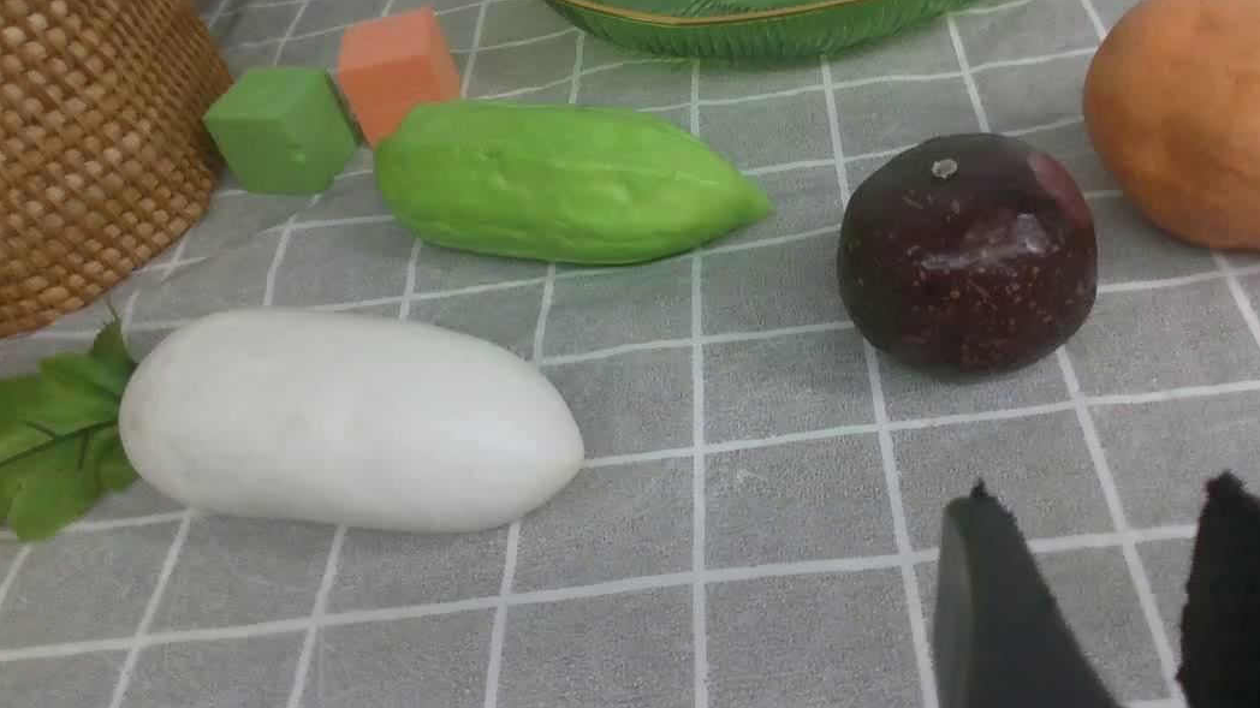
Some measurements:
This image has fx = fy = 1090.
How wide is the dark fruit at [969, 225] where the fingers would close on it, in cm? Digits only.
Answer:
6.2
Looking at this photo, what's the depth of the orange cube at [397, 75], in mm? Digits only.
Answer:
406
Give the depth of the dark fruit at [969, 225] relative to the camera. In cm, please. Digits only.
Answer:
25.6
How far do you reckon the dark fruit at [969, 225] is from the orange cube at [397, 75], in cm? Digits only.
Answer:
23.8
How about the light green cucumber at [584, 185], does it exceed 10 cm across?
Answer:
No
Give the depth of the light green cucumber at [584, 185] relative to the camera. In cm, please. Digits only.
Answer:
31.5
